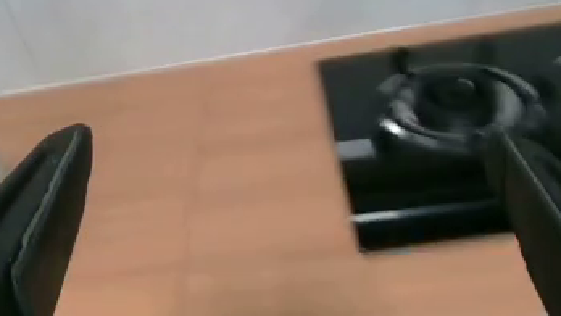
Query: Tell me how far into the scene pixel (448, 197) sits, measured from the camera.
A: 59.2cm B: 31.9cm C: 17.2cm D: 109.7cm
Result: A
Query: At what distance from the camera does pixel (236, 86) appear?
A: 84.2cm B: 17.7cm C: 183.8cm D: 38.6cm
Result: A
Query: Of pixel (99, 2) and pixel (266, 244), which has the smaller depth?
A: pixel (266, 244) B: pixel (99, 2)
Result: A
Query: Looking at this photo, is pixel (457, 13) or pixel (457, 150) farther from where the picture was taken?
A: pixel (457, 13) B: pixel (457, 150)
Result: A
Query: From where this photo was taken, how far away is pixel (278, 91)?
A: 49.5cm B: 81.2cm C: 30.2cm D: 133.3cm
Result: B
